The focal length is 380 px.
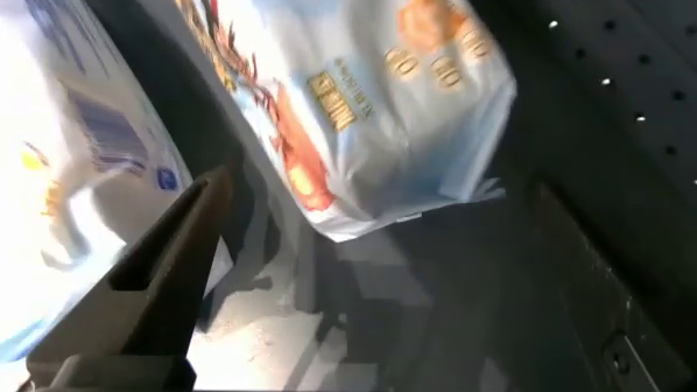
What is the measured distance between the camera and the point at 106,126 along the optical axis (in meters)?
0.125

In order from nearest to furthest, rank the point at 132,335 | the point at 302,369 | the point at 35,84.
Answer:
1. the point at 132,335
2. the point at 35,84
3. the point at 302,369

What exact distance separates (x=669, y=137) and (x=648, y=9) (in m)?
0.066

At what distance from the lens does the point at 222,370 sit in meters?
0.177

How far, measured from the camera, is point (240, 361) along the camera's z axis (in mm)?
179

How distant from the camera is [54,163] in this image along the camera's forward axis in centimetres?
11.0

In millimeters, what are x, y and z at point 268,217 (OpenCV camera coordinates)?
(-41, 11, 195)

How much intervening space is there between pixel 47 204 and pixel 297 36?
0.087 metres

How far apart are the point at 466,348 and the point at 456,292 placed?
2.7 cm

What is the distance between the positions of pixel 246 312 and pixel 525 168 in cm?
16.6

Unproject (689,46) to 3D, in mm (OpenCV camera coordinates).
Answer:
(156, -69, 175)

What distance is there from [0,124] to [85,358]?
3.55 inches

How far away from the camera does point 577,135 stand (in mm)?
219

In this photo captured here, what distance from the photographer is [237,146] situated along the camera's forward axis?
20.5 centimetres

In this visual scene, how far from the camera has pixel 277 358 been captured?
0.589 feet

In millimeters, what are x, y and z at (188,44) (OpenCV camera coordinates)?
(-94, -88, 221)

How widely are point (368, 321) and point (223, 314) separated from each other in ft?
0.229

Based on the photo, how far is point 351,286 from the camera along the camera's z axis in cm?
18.9

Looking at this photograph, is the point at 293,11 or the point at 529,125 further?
the point at 529,125

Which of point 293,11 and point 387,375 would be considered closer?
point 293,11

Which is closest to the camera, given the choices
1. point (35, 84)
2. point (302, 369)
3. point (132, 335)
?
point (132, 335)

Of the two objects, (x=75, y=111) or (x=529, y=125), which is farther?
(x=529, y=125)

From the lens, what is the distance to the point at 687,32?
0.174 meters
